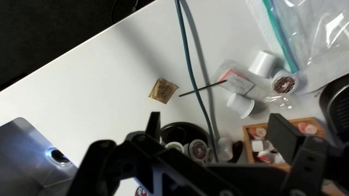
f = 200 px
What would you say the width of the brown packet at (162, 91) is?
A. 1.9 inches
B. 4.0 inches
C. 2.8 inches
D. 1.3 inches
A

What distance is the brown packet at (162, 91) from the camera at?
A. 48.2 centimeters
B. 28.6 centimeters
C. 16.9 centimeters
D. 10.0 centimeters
A

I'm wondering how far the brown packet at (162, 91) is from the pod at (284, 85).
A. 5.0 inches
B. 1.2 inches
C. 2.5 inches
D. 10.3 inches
D

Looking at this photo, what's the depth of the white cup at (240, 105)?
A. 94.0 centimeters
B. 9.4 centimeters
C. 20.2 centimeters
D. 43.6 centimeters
D

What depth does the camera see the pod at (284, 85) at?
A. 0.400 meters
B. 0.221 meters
A

